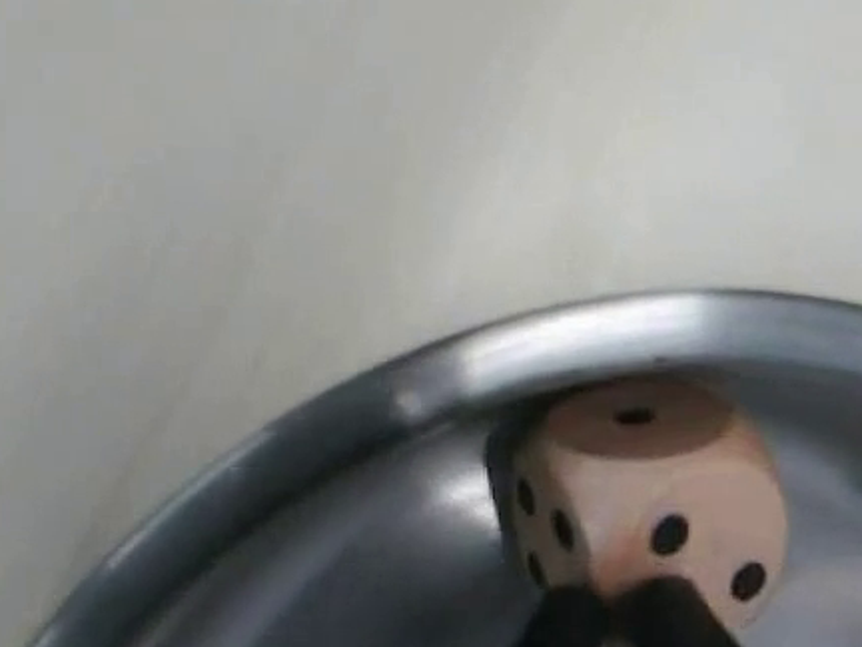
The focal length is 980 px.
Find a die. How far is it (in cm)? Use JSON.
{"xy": [645, 490], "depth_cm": 11.7}
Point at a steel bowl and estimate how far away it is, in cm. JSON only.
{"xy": [224, 530], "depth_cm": 10.7}
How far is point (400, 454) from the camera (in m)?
0.136
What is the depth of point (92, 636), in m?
0.102
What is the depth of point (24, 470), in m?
0.134
